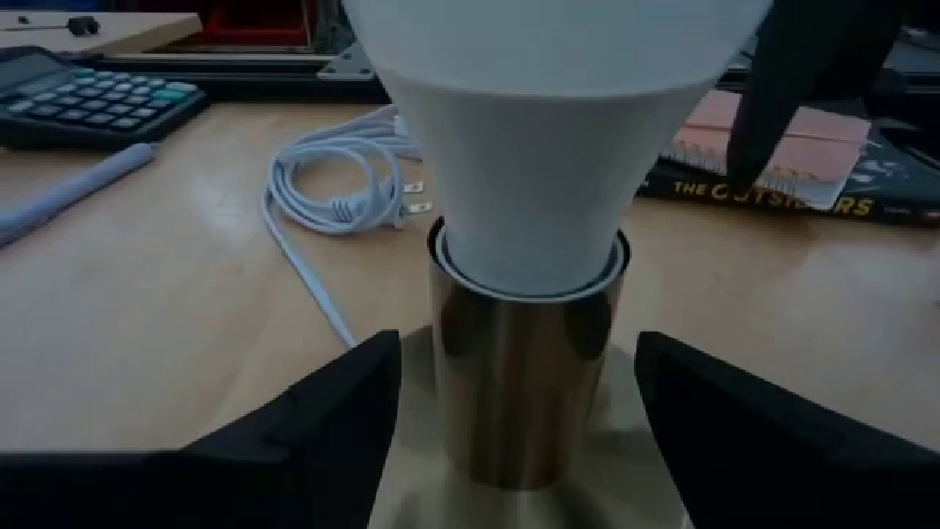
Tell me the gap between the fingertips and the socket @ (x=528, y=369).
11 millimetres

